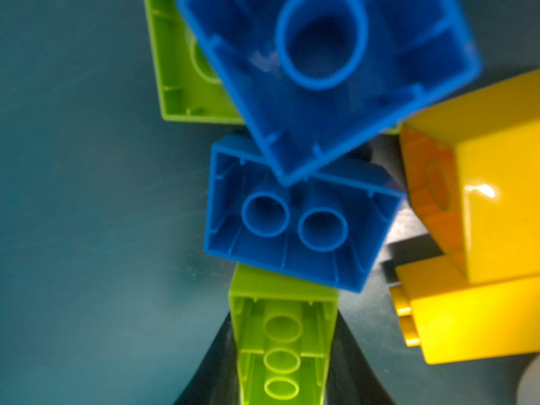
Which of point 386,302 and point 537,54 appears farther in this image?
point 386,302

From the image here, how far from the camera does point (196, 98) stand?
0.235 ft

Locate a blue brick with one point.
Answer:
[301, 217]

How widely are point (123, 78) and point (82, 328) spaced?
143 millimetres

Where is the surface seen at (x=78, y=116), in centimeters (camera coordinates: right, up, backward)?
(-7.2, 3.0, -8.6)

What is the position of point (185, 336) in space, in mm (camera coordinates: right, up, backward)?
(-46, -69, -131)

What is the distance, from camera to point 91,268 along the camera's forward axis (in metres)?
0.12

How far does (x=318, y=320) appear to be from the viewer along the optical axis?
7.9cm

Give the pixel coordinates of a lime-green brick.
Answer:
(282,336)

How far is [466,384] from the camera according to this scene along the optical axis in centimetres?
11.2

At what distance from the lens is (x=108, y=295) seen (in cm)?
12.7

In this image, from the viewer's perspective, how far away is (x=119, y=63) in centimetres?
7.5

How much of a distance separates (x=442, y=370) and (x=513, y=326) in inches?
1.99

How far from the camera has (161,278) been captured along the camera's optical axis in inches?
4.53

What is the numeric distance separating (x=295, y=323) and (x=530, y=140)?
0.07 metres

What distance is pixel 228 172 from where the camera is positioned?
65 millimetres

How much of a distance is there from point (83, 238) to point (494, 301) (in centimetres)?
16.7

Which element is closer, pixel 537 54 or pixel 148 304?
pixel 537 54

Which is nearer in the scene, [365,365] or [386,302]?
[365,365]
